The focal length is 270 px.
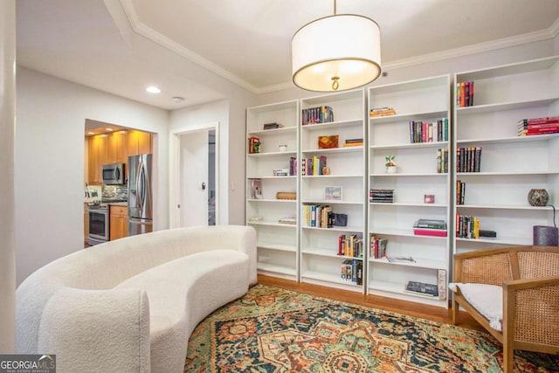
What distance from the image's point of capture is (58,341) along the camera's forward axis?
3.67 feet

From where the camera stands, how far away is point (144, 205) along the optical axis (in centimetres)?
414

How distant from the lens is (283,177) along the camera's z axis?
364 centimetres

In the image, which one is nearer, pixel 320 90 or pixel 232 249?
pixel 320 90

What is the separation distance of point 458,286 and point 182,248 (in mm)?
2591

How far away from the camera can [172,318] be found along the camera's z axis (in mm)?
1594

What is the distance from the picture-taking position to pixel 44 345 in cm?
114

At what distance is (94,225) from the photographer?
5.11 metres

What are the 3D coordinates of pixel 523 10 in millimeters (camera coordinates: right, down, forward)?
(2017, -1458, 2191)

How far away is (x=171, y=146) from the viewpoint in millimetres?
3982

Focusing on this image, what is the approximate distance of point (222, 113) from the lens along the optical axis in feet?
11.7

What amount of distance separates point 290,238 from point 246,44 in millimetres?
2475

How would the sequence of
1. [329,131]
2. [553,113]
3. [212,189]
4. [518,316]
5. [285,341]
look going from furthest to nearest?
[212,189] → [329,131] → [553,113] → [285,341] → [518,316]

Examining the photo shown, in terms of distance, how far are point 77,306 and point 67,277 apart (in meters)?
0.48

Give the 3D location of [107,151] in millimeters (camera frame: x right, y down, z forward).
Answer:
(-3394, -691, 5246)

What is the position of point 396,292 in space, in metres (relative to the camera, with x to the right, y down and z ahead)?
(1.27, 1.14, 2.87)

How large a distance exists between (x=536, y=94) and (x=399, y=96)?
1215 millimetres

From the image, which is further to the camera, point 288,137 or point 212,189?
point 212,189

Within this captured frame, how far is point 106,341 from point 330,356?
1.42 m

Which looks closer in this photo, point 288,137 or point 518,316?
point 518,316

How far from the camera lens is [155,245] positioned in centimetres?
251

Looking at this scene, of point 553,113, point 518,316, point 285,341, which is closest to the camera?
point 518,316

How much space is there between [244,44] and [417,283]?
10.4 feet
